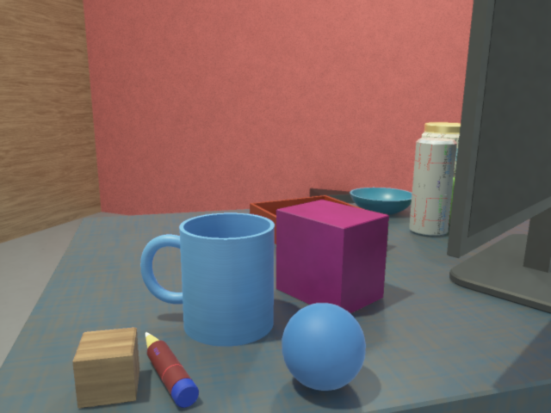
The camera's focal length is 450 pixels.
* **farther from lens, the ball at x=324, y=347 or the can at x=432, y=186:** The can
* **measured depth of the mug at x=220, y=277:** 34.2 centimetres
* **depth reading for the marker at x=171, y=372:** 29.6 centimetres
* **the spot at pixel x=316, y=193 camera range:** 285.1 centimetres
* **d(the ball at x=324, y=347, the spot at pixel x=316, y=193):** 258.8 centimetres
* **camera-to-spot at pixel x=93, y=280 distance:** 47.8 centimetres
